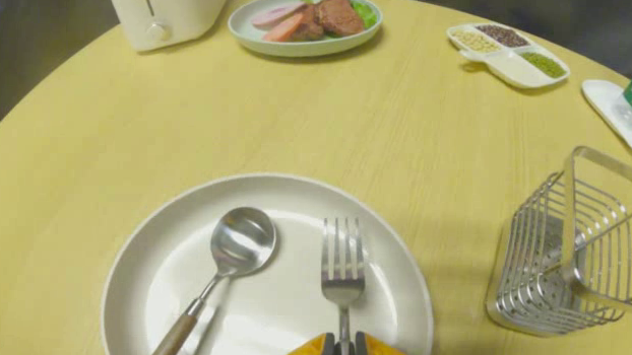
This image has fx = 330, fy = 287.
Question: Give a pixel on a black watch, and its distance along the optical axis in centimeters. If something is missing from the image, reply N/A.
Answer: N/A

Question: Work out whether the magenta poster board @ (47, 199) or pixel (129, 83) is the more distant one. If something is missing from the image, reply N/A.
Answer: N/A

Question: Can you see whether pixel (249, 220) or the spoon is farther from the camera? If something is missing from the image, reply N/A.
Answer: pixel (249, 220)

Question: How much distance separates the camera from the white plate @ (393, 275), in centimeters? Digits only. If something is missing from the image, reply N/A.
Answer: 20.3

